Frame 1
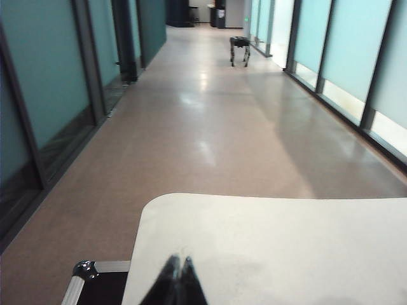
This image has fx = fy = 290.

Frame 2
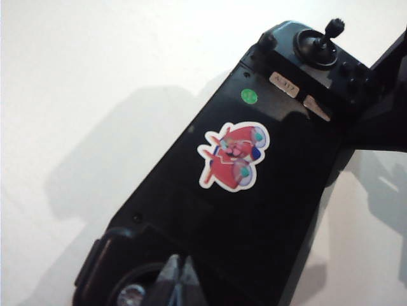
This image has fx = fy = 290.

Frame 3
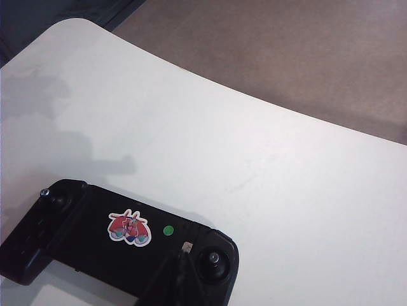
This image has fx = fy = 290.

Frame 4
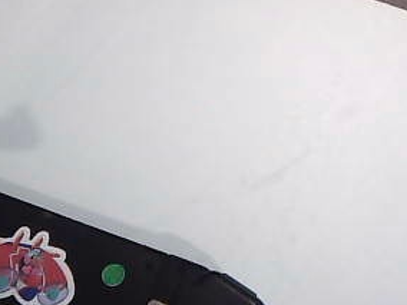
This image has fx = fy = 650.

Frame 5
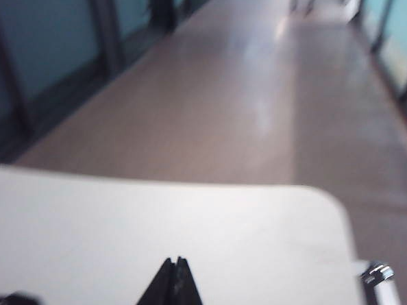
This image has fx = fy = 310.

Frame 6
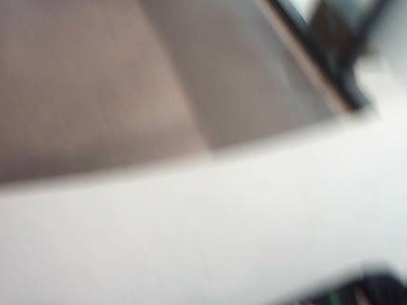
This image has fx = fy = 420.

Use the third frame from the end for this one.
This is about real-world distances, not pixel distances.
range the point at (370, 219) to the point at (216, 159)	8 cm.
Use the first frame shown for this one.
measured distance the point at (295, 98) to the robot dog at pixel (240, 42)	111 cm.
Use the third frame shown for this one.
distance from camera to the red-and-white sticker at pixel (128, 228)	29 cm.
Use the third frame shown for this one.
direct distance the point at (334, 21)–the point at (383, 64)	31 cm.
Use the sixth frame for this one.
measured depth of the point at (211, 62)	165 cm.
